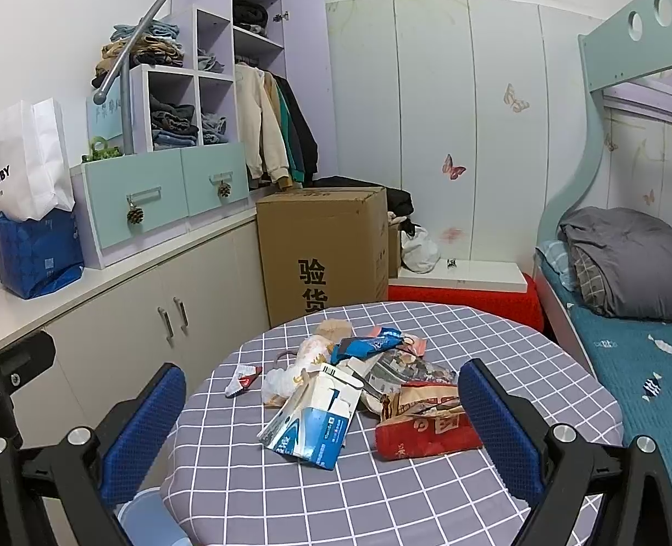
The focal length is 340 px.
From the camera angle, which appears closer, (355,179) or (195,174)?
(195,174)

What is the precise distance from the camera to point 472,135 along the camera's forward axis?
5.063ft

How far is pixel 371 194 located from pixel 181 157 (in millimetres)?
674

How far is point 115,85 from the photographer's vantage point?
0.822 meters

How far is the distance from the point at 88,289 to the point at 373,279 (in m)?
0.929

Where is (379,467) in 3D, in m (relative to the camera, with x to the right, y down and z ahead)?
(0.047, 0.203, 0.310)

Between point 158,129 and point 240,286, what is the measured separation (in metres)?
0.650

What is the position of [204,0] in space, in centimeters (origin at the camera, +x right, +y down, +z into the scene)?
(-58.7, -125.1, 109.0)

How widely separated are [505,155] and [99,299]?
1806 mm

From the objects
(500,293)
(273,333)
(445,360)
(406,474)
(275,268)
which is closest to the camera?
(406,474)

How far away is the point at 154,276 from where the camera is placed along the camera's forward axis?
84.1cm

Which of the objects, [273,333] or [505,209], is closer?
[273,333]

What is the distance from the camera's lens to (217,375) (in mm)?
470

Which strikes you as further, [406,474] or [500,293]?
[500,293]

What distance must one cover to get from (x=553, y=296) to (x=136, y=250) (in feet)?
5.384

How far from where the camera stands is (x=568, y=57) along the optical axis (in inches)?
46.78

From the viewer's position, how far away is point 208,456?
0.325 metres

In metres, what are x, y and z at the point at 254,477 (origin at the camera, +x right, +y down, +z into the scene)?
(-0.083, 0.215, 0.301)

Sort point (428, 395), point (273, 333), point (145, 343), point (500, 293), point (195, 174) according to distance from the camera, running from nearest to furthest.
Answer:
point (428, 395), point (273, 333), point (145, 343), point (195, 174), point (500, 293)

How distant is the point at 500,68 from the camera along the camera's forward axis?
135.7 centimetres

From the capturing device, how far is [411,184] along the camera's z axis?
1736 millimetres

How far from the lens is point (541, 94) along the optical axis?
1.331 meters

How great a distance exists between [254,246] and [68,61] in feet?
3.548
